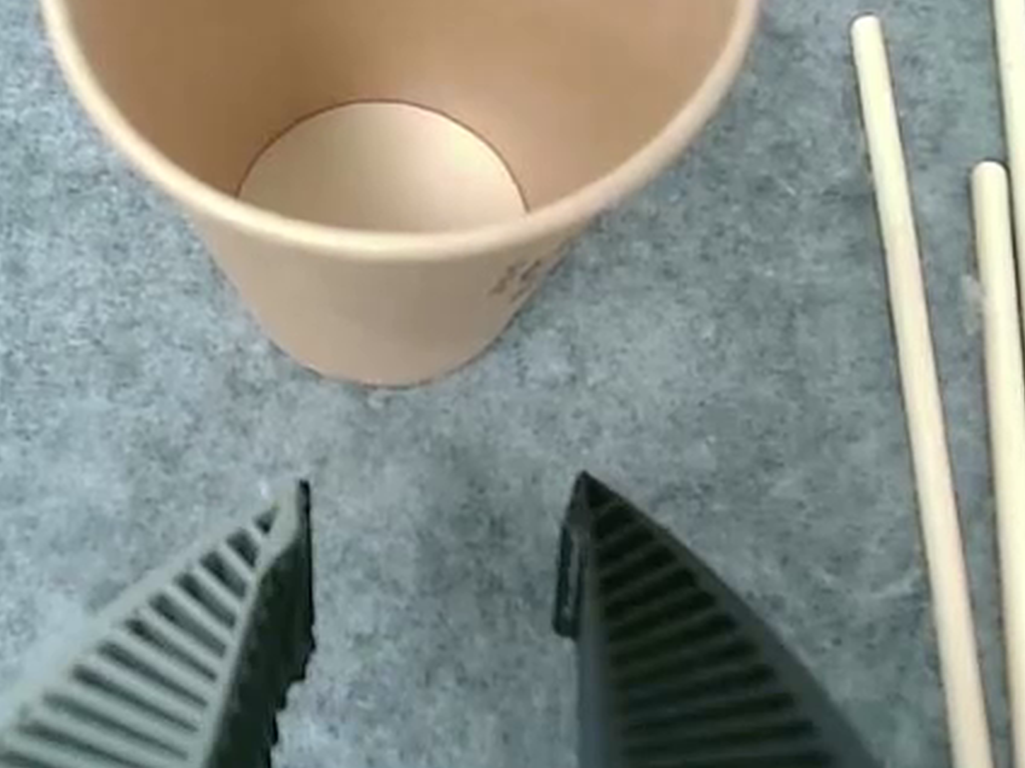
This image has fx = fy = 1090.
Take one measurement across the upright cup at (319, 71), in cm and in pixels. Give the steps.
Actual span ≈ 6.5 cm
Edges: (64, 71), (736, 71)
Span in the image = 736 − 64 = 672 px
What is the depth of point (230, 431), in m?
0.186
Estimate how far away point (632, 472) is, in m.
0.188
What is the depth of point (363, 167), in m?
0.197
